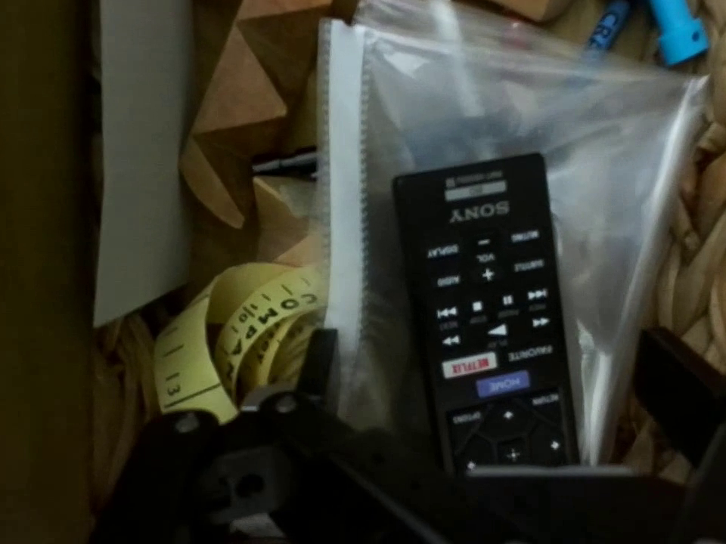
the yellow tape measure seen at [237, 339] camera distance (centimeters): 14.9
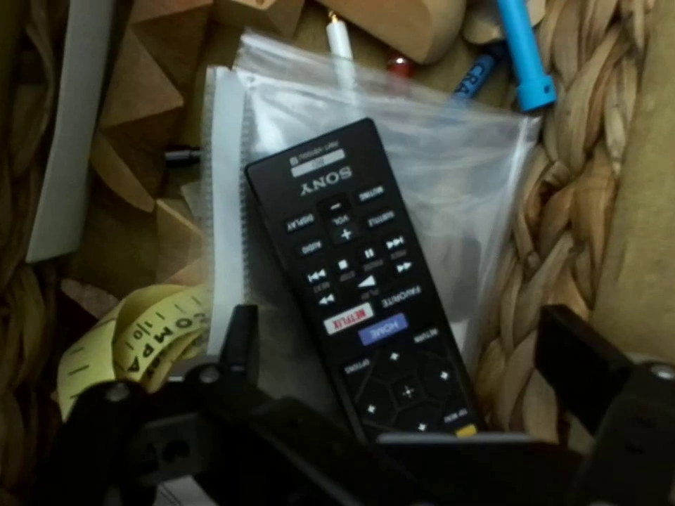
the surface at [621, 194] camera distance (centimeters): 16.6
